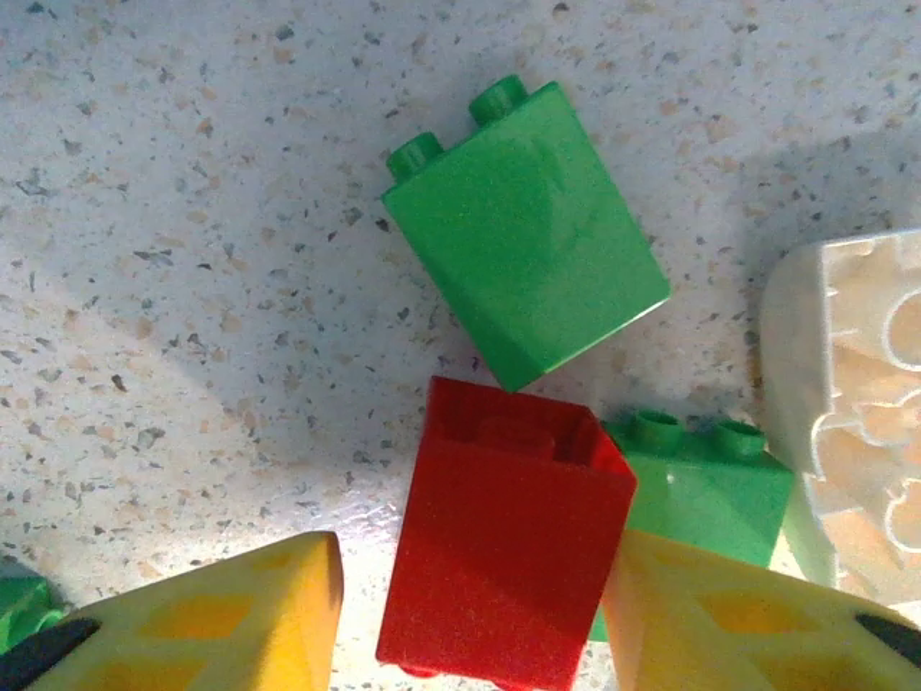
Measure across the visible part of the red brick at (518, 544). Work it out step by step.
Real span ≈ 3.1 cm
Opposite edges: (404, 521), (612, 563)
Span in the image = sqrt((612 - 404)^2 + (563 - 521)^2) = 212 px
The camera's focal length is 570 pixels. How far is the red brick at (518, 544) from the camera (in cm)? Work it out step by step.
Distance from the camera = focal length * real span / span in the image = 570 * 3.1 / 212 = 8.3 cm
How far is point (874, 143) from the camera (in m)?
0.099
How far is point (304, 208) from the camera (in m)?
0.100
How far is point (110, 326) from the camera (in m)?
0.105
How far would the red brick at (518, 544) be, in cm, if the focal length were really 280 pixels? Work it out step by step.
Distance from the camera = focal length * real span / span in the image = 280 * 3.1 / 212 = 4.1 cm
